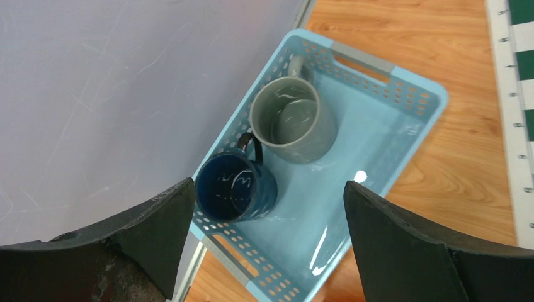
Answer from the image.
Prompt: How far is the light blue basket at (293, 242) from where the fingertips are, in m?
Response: 0.250m

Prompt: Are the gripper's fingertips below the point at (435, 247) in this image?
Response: no

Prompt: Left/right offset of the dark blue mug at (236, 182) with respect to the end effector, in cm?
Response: 5.1cm left

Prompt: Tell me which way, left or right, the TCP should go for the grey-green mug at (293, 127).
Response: right

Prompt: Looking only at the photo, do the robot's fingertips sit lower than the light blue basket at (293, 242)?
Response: no

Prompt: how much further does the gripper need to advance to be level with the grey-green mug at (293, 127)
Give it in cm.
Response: 20.2cm

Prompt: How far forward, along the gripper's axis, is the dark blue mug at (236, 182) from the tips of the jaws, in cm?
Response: 13.6cm

